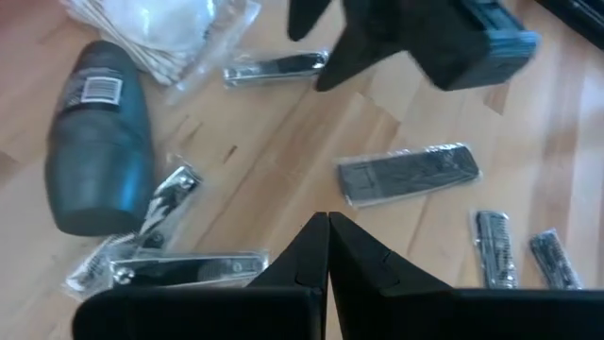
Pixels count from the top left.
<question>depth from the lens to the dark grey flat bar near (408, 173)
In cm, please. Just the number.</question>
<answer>23.5</answer>
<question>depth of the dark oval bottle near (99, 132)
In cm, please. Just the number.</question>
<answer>14.2</answer>
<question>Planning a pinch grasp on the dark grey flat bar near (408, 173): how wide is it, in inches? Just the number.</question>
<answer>1.5</answer>
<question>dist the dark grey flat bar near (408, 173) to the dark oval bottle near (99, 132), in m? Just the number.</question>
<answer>0.200</answer>
